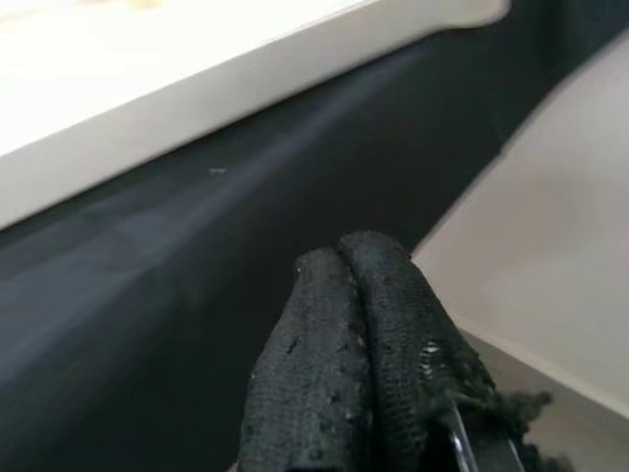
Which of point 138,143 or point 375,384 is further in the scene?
point 138,143

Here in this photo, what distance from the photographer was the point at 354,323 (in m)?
0.069

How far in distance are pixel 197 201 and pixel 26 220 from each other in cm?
7.3

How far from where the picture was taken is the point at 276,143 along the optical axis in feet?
0.686

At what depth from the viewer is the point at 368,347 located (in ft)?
0.224

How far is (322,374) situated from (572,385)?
2.953 feet

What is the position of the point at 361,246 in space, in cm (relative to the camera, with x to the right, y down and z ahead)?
(0.9, 0.2, 8.7)

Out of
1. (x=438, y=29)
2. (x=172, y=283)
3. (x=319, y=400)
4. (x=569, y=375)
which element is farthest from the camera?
(x=569, y=375)

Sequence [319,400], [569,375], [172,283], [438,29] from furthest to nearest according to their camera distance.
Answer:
[569,375] → [438,29] → [172,283] → [319,400]

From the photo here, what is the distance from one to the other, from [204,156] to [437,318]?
16.2 cm

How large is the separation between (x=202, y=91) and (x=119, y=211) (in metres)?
0.063

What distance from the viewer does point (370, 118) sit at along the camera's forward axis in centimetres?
23.0

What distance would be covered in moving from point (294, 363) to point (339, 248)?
1.32 inches

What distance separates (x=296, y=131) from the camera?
213mm

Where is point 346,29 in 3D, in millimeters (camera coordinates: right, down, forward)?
(16, -103, 233)

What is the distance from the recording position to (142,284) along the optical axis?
166mm

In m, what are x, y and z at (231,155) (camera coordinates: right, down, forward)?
(-0.036, -0.035, 0.207)

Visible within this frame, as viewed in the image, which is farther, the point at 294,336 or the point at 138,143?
the point at 138,143

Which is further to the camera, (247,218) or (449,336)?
(247,218)

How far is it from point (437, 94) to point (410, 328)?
8.90 inches

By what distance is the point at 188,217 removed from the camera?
0.185 metres

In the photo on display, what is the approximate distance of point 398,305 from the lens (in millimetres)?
69

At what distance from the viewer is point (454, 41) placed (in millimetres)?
271
